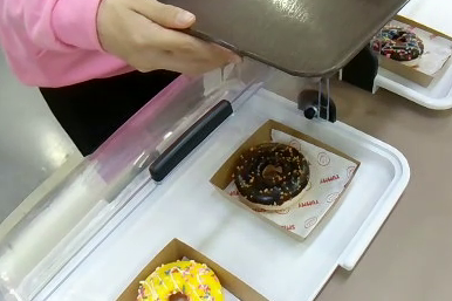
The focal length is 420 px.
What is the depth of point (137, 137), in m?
0.354
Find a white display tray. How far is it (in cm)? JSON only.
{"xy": [287, 269], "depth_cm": 47.2}
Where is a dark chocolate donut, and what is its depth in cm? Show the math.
Location: (271, 171)
Opposite edges: (234, 175), (308, 175)
Span in the image = 308 - 234 = 74 px
Real span ≈ 9.1 cm
Distance = focal length × real span / span in the image = 420 × 9.1 / 74 = 51.6 cm
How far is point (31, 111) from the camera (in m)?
2.010
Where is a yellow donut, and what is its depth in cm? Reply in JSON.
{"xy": [190, 279], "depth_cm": 44.5}
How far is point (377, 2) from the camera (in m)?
0.391
